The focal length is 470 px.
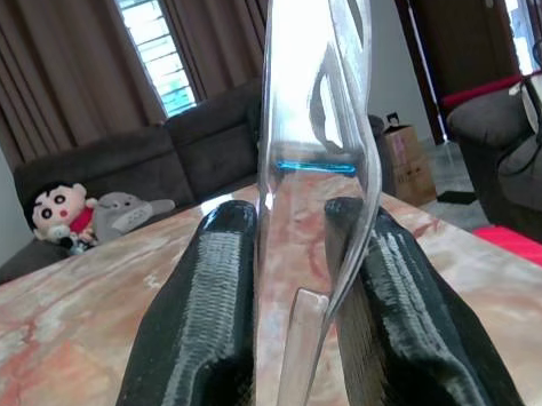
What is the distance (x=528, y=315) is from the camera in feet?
1.069

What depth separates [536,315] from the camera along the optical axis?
32.3 centimetres

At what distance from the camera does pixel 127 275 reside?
2.277 ft

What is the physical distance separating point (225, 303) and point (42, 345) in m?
0.587

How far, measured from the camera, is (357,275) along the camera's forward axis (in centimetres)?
7.6

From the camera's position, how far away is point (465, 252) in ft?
1.411

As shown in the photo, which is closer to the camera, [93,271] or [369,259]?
[369,259]

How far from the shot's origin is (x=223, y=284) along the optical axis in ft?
0.216

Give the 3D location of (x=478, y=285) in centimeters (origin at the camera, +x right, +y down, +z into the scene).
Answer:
(16.5, 6.5, 37.7)

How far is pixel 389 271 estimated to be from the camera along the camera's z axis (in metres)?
0.071

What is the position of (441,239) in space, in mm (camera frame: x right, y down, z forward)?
(170, 36, 469)

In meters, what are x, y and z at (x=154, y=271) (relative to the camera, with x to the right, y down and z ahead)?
(-0.168, 0.099, 0.667)

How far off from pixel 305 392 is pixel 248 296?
4.5 cm

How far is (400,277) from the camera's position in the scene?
0.227 feet

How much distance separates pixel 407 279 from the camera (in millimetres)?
69

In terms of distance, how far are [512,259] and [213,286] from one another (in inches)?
15.44

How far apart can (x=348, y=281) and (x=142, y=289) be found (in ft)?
1.904

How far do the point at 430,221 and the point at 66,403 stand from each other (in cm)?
40.7

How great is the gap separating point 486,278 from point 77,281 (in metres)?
0.620
